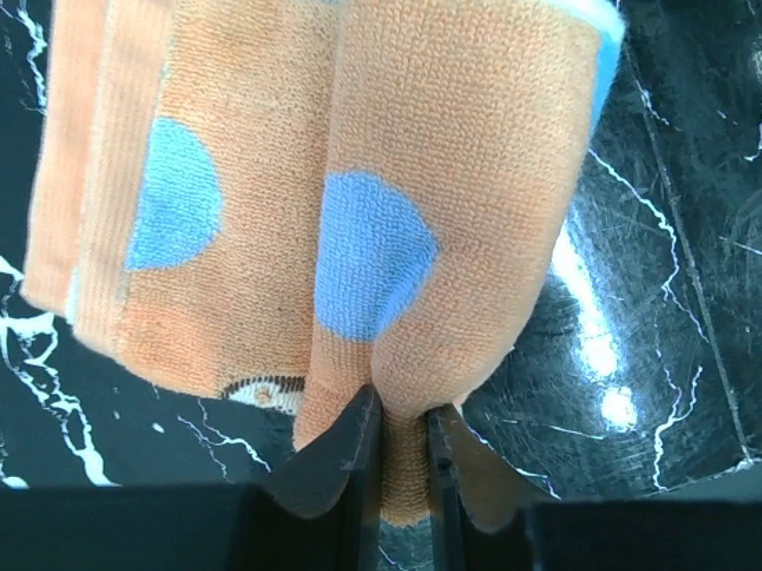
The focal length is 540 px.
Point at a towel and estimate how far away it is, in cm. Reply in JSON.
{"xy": [331, 185], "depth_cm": 13.1}
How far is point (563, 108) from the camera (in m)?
0.114
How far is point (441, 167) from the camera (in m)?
0.118
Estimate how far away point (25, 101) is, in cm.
16.1
